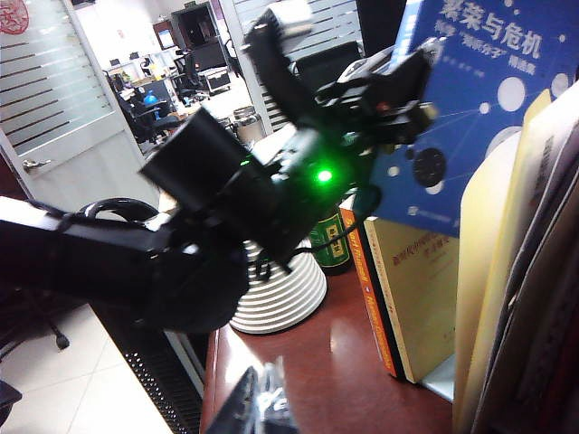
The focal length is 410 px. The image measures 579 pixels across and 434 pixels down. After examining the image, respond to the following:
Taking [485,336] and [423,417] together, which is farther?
[423,417]

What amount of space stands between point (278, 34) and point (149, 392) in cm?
61.1

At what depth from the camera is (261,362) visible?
1.810 ft

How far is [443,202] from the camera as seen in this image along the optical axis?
0.360m

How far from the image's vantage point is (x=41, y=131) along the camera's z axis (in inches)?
88.71

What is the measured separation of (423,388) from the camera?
449 mm

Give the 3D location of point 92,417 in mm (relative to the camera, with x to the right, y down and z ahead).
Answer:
(-775, 774, 1584)

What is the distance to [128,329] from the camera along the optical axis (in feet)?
1.965

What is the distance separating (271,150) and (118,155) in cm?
241.6

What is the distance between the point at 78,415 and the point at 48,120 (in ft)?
5.211

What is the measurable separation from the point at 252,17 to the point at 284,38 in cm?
260.8

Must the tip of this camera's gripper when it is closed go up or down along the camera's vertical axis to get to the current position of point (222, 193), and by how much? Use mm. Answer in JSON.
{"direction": "up", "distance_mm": 51}

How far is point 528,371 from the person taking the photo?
35.4cm

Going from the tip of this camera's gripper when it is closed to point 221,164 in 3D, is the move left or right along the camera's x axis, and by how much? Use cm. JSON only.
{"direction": "left", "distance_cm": 3.6}

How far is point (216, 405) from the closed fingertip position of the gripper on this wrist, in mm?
468

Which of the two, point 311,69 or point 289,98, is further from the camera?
point 311,69

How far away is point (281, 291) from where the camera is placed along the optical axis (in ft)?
1.912

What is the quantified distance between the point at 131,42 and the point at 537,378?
217.32 inches

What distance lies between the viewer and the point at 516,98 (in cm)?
35.2

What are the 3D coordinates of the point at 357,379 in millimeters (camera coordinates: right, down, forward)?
(74, 192, 483)

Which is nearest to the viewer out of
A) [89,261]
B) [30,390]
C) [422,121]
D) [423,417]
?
[422,121]

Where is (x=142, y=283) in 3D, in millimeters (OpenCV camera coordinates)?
(-101, 45, 272)

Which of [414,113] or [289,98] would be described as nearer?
[414,113]

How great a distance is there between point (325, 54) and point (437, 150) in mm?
2354

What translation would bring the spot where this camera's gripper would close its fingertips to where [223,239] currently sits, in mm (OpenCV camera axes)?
(-37, -22, 170)

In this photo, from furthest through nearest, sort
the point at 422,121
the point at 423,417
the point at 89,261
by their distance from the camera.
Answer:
the point at 423,417 → the point at 89,261 → the point at 422,121

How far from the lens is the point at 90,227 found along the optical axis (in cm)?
28.4
